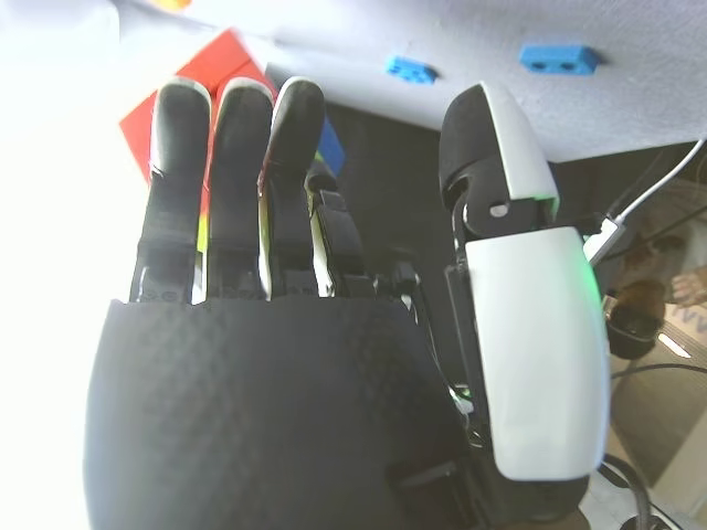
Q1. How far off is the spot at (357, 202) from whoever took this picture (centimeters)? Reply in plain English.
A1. The spot at (357, 202) sits 85.4 centimeters from the camera.

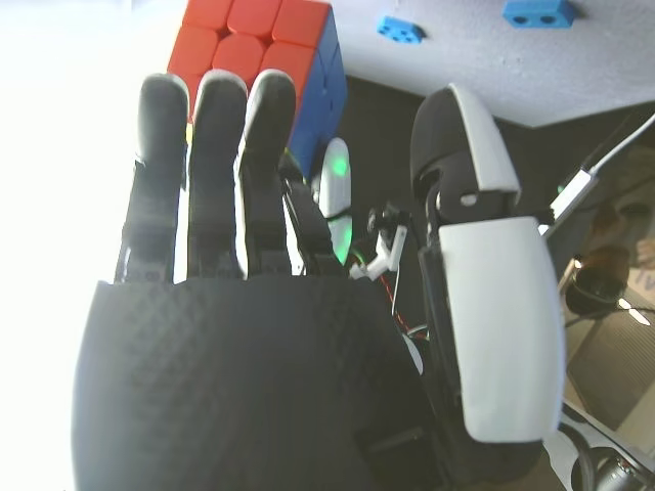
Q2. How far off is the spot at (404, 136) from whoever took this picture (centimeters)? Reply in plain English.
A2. The spot at (404, 136) sits 83.2 centimeters from the camera.

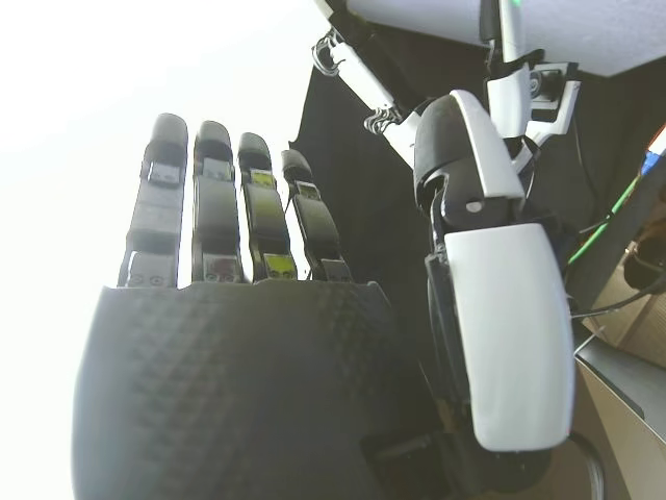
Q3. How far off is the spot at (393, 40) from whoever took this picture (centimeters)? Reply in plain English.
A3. The spot at (393, 40) sits 76.4 centimeters from the camera.

